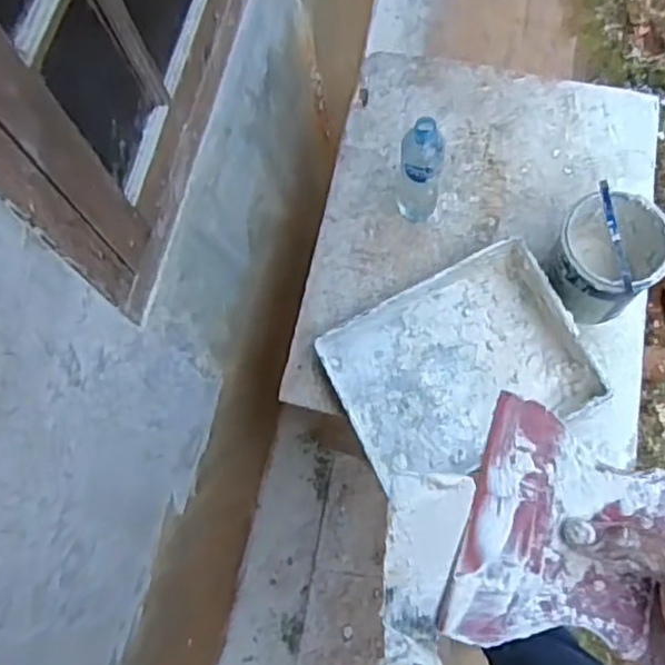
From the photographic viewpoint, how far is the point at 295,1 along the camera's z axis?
123.0 centimetres

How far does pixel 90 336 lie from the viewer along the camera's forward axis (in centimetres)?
74.9

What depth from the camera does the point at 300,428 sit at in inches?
60.11

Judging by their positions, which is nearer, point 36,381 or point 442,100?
point 36,381

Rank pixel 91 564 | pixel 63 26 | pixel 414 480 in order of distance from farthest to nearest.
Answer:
pixel 91 564, pixel 63 26, pixel 414 480

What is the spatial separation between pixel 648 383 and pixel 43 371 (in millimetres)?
1460

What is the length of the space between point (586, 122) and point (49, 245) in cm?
92.8

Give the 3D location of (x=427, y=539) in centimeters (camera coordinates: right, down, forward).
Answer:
(4.7, 10.1, 33.5)

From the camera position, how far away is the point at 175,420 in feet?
3.237

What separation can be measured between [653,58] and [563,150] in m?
1.111

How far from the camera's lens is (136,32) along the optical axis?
748 millimetres

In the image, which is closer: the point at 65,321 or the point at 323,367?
the point at 65,321

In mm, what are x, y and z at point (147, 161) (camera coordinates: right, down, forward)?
(-215, -202, 820)

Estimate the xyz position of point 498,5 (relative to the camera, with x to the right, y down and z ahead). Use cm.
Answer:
(49.4, -97.0, 195.5)

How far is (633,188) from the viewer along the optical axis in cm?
111.0

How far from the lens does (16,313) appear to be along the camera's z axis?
24.35 inches

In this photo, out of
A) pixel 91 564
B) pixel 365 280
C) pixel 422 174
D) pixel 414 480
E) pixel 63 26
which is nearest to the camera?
pixel 414 480

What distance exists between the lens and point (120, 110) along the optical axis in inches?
30.09

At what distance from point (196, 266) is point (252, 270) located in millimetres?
244

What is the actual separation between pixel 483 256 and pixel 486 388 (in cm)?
20.1

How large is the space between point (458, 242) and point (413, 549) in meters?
0.847

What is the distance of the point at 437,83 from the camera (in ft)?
4.014

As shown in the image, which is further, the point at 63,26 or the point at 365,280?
the point at 365,280
